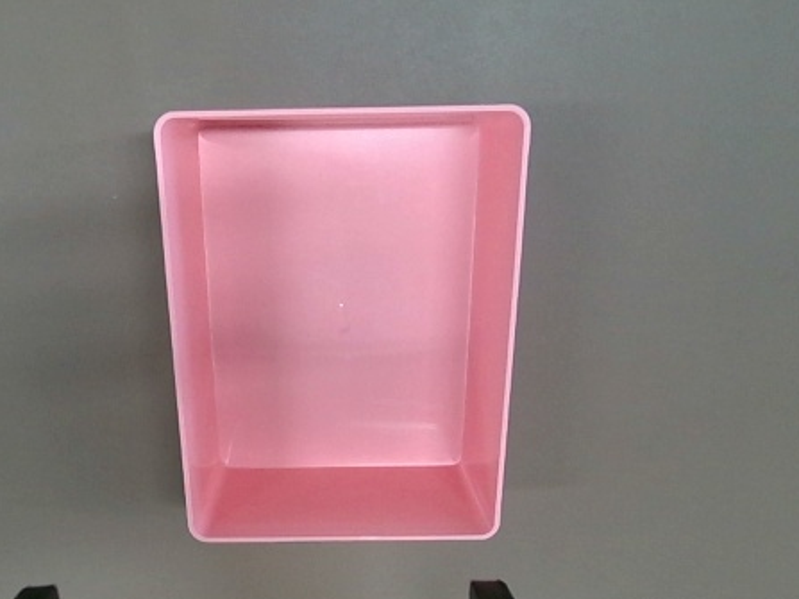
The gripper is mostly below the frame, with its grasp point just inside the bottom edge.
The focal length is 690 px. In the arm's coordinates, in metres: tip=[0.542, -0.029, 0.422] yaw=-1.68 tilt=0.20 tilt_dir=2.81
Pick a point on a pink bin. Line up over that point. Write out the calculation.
Pink bin: pixel (345, 242)
Going straight down, the gripper lands at: (315, 255)
Offset right in the picture ≈ 0.024 m
Offset up in the picture ≈ 0.011 m
Picture right, in the arm's axes = (cos(yaw), sin(yaw)) = (cos(-1.68), sin(-1.68)) = (-0.109, -0.994)
Picture up, in the arm's axes = (-sin(yaw), cos(yaw)) = (0.994, -0.109)
Move = offset right × picture right + offset up × picture up = 0.024 × (-0.109, -0.994) + 0.011 × (0.994, -0.109) = (0.008, -0.025) m
Goal = tip + move = (0.542, -0.029) + (0.008, -0.025) = (0.550, -0.054) m
Distance to move = √(0.008² + (-0.025)²) = 0.026 m
Lined up before the move (within 0.02 m)? 0.026 ≥ 0.02, so no
